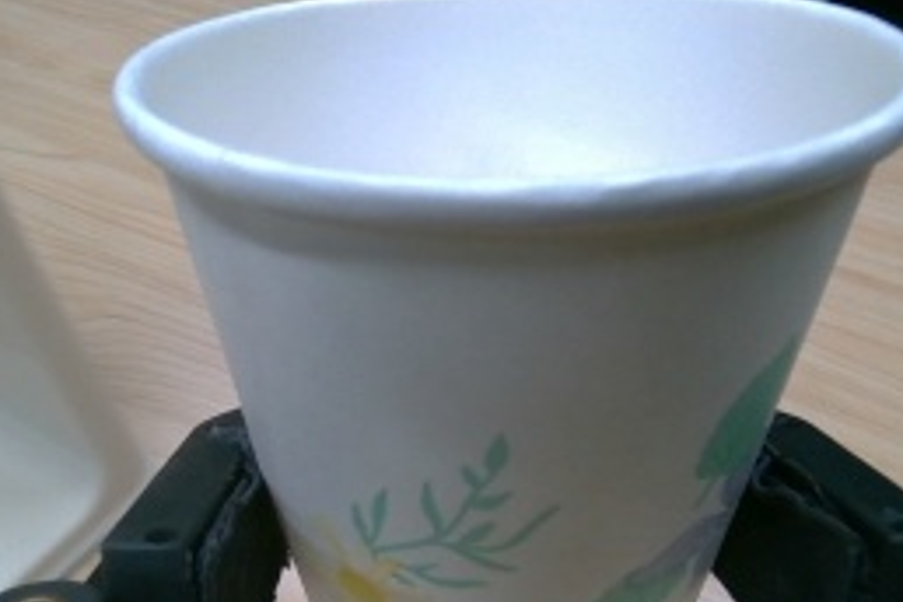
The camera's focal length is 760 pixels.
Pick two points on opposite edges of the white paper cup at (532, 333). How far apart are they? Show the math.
Physical span ≈ 5.1 cm
Endpoints: (256, 440), (851, 211)
Apparent span = √((851 - 256)² + (440 - 211)²) = 638 px
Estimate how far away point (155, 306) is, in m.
0.29
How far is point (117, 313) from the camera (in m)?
0.29
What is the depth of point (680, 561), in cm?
7.2
